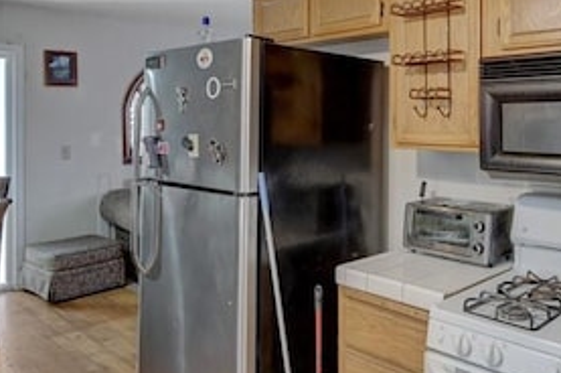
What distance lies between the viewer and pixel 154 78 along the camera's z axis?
2480mm

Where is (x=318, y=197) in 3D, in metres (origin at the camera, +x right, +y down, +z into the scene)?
(0.17, 0.04, 2.31)

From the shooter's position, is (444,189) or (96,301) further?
(96,301)

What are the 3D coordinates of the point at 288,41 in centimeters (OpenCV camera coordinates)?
(5, -74, 273)

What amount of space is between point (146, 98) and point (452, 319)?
1.62 m

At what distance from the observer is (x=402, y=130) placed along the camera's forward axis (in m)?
2.20

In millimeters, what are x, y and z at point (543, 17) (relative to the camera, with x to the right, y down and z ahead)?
(882, -565, 1693)

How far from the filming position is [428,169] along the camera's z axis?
2464mm

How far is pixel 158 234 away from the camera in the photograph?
97.7 inches

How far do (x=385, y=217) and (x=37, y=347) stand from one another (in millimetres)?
2540

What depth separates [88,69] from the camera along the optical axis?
5.38 metres

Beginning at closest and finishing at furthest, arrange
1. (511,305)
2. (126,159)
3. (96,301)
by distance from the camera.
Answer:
(511,305)
(96,301)
(126,159)

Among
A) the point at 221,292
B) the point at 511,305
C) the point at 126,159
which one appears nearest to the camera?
the point at 511,305

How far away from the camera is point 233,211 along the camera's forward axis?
6.93ft

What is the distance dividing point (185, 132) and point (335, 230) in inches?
29.5

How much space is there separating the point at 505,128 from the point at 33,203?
4485 mm

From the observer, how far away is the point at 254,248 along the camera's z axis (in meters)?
2.12

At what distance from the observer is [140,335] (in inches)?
105

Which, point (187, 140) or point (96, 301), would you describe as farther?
point (96, 301)

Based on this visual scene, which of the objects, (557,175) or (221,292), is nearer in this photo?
(557,175)

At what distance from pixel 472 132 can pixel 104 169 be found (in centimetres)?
434

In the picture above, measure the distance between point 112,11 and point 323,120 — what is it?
353 cm

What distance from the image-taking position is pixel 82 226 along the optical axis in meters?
5.50
